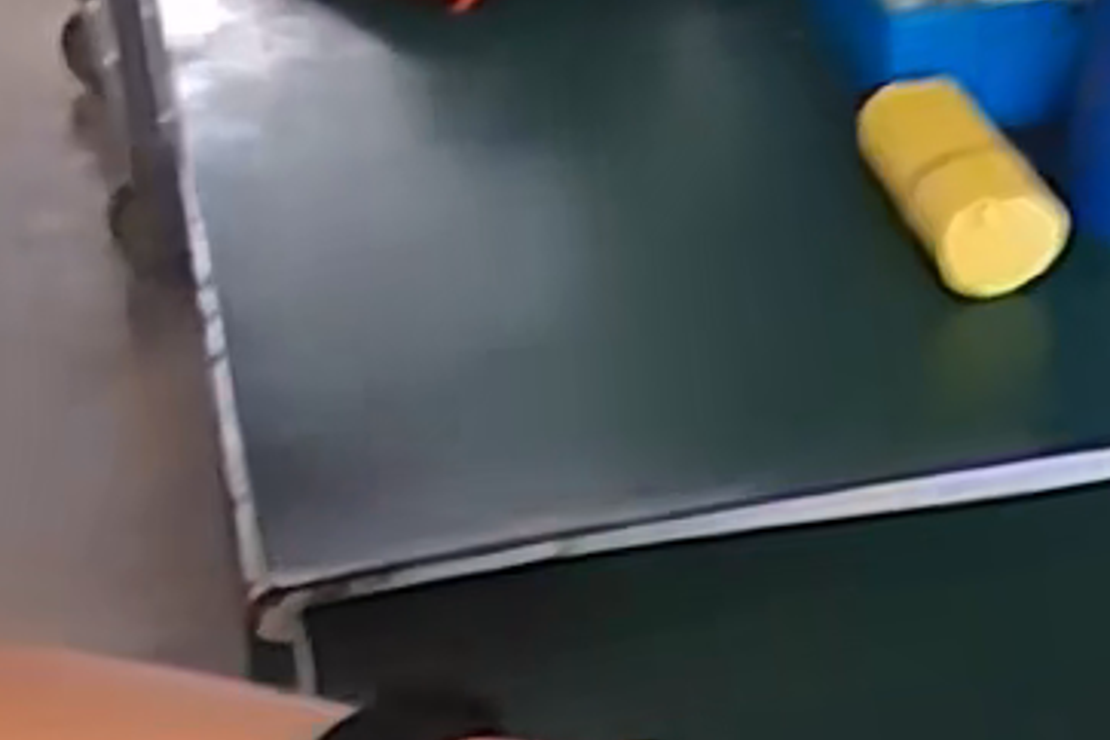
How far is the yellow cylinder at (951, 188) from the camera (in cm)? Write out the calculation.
Endpoints: (892, 83), (1026, 286)
Actual size ~ 9.8 cm
Size in pixels = sqrt((1026 - 892)**2 + (286 - 83)**2) = 243 px
Focal length ~ 1720 px
Depth = focal length * actual size / size in pixels = 1720 * 9.8 / 243 = 69.4 cm
